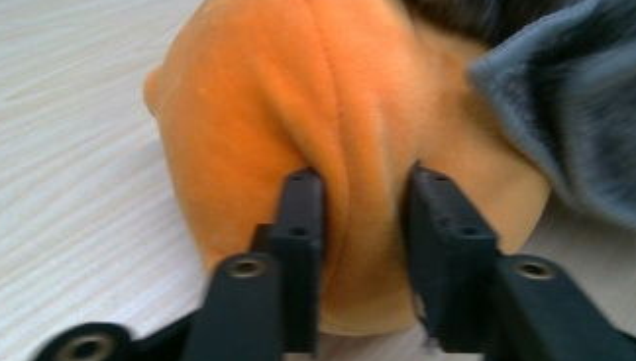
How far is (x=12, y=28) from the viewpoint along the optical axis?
0.267 meters

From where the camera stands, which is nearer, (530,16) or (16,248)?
(530,16)

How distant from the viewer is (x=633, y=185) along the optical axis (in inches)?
5.38

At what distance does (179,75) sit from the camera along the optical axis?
0.352 ft

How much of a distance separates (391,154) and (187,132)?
0.161 ft

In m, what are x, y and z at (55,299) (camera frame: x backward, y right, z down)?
(-0.155, -0.095, 0.043)

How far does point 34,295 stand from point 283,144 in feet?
0.398

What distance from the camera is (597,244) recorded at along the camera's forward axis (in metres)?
0.184

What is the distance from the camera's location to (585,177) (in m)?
0.134

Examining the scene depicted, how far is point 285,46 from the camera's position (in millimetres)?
95

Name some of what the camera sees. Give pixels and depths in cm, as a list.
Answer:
- orange plush ball [305,95]: 9.4 cm

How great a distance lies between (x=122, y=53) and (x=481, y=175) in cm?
23.0

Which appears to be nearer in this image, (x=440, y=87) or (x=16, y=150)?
(x=440, y=87)

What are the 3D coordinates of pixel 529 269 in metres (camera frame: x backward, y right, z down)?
(-0.068, 0.034, 0.014)

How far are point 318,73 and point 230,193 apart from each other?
0.035 metres

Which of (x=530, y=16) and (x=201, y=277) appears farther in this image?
(x=201, y=277)

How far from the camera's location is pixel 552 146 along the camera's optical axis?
11.9 centimetres

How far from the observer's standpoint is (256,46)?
97 millimetres
